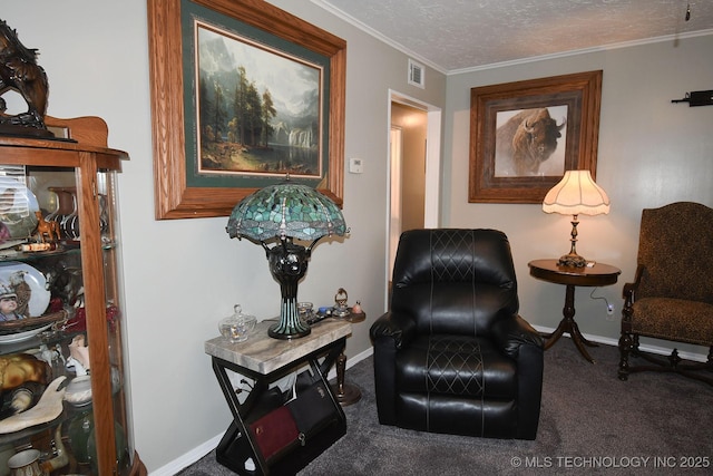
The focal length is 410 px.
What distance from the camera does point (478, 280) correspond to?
104 inches

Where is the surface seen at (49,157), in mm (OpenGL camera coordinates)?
(-839, 219, -1118)

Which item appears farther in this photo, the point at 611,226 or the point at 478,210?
the point at 478,210

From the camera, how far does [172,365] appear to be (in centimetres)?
189

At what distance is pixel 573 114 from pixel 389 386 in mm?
2856

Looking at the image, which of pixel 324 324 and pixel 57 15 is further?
pixel 324 324

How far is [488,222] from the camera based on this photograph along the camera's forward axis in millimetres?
4059

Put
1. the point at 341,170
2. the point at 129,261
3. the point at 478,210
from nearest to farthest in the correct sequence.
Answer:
the point at 129,261 < the point at 341,170 < the point at 478,210

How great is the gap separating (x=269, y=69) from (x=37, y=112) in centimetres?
127

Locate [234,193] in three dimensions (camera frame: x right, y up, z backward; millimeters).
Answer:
(-629, 230, -2109)

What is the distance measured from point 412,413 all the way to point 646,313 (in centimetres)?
182

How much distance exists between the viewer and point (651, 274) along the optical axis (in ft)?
10.3

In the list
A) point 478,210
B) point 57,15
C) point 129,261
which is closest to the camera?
point 57,15

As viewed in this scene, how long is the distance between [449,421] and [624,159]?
2668 mm

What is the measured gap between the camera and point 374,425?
2332 millimetres

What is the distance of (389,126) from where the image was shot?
129 inches

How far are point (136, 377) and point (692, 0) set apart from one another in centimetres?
371

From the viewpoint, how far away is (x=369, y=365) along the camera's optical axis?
3160 millimetres

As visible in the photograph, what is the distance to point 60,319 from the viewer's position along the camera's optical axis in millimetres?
1249

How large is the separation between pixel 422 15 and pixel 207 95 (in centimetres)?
158

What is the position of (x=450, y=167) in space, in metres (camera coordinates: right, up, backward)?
(0.97, 0.72, -4.20)

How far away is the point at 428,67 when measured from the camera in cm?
374

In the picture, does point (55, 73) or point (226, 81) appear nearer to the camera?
point (55, 73)
